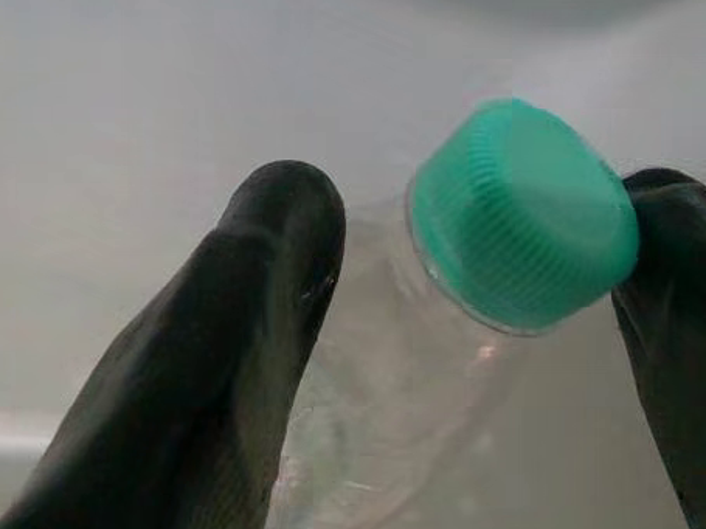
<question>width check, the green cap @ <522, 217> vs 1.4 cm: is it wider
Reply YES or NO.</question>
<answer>YES</answer>
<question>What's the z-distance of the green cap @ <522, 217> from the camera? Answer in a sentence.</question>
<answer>From where the picture was taken, the green cap @ <522, 217> is about 8.0 cm away.</answer>
